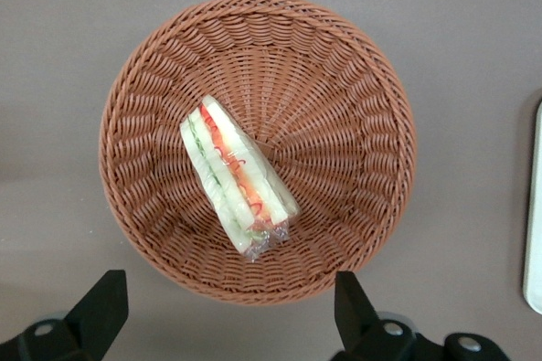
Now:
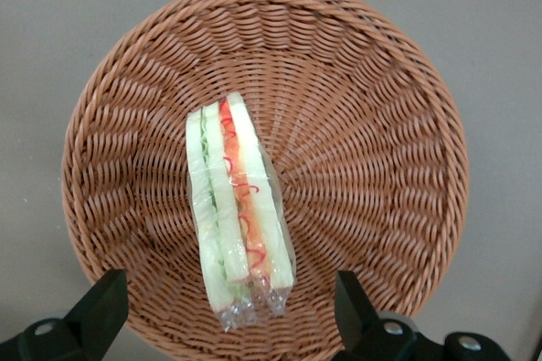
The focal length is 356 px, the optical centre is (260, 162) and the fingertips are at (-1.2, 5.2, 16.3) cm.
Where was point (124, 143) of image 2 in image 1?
[143, 163]
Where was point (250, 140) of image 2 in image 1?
[228, 127]
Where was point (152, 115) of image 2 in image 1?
[155, 135]
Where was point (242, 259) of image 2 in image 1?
[246, 212]
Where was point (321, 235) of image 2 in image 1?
[315, 177]
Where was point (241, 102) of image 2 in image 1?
[214, 102]
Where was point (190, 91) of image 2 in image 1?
[176, 107]
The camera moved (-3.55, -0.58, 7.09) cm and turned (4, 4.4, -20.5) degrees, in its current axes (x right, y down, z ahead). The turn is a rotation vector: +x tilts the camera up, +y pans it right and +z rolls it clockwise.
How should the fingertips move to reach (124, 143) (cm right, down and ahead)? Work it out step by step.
In image 1: (143, 163)
Lens distortion: small
Without the rotation = (143, 163) rotated by (-4, -4.4, 20.5) degrees = (116, 141)
Shift in x = 116 − 124 = -8 px, too small to triangulate
Depth by eye ≈ 28.2 cm
Right of the camera = (x − centre x) × depth / focal length = (124 − 260) × 28.2 / 356 = -10.8 cm
Down from the camera = (y − centre y) × depth / focal length = (143 − 162) × 28.2 / 356 = -1.5 cm
Offset = (right, down, depth) − fingertips = (-10.8, -1.5, 28.2) − (-1.2, 5.2, 16.3) = (-9.6, -6.7, 11.9) cm
Would the fingertips close on that exact spot? no
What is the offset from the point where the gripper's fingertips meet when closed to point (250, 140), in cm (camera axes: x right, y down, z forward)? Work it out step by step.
In image 1: (228, 127)
Lens distortion: small
Without the rotation = (228, 127) rotated by (-4, -4.4, 20.5) degrees = (211, 137)
Shift in x = 211 − 250 = -39 px
Pixels from centre = 211 − 260 = -49 px
Depth = (focal length × move right − pixels from centre × move ahead) / shift = (356 × (-3.55) − (-49) × 7.09) / (-39) = (-1263.8 − (-347.41)) / (-39) = -916.39 / (-39) = 23.5 cm
Right of the camera = (x − centre x) × depth / focal length = (250 − 260) × 23.5 / 356 = -0.7 cm
Down from the camera = (y − centre y) × depth / focal length = (140 − 162) × 23.5 / 356 = -1.5 cm
Offset = (right, down, depth) − fingertips = (-0.7, -1.5, 23.5) − (-1.2, 5.2, 16.3) = (0.5, -6.7, 7.2) cm
Would the fingertips close on that exact spot? no
